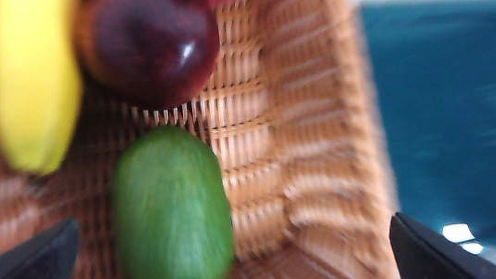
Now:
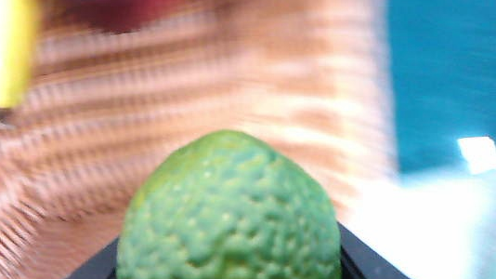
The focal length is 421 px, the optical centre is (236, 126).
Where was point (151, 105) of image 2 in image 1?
hidden
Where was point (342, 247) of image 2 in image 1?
on the gripper
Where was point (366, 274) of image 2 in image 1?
on the gripper
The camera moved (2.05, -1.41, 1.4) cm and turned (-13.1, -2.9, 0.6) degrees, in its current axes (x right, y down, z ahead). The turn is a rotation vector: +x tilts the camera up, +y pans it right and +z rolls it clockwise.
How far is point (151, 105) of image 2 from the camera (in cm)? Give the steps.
In image 1: hidden, so can't triangulate
Depth ≈ 22.5 cm
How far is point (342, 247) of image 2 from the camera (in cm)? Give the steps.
In image 1: it moves with the camera, so can't triangulate
Depth ≈ 9.9 cm
